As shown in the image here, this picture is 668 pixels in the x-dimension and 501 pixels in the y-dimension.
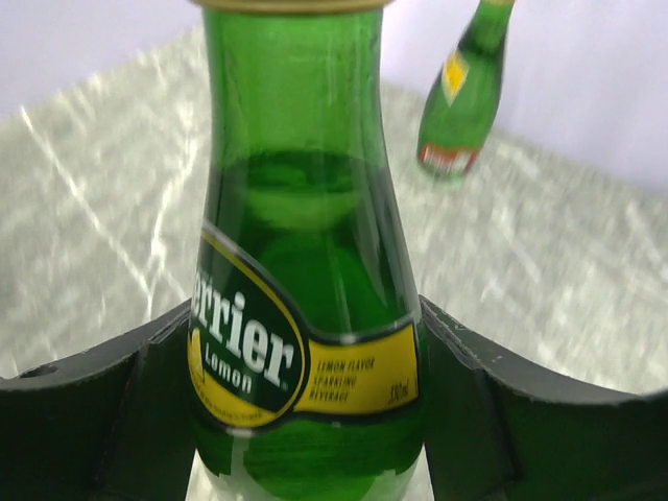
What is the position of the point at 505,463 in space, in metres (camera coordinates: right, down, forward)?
(0.029, 0.035, 0.067)

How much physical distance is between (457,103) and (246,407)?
14.00 inches

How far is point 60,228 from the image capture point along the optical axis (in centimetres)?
36.6

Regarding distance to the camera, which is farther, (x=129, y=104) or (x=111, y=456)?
(x=129, y=104)

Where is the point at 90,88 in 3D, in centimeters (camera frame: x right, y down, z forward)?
(-29.7, -20.2, 49.5)

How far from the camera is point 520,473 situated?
64mm

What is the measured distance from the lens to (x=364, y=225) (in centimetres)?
7.7

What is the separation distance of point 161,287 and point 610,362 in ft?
1.206

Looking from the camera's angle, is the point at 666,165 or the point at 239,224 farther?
the point at 666,165

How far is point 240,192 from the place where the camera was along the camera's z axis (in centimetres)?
7.3

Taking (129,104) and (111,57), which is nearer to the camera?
(129,104)

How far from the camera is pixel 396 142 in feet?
1.542

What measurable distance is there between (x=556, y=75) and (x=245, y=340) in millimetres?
507

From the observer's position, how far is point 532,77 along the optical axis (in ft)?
1.523

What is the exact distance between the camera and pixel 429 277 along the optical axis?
14.18 inches

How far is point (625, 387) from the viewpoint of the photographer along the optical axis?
0.310 m

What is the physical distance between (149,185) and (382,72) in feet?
1.133
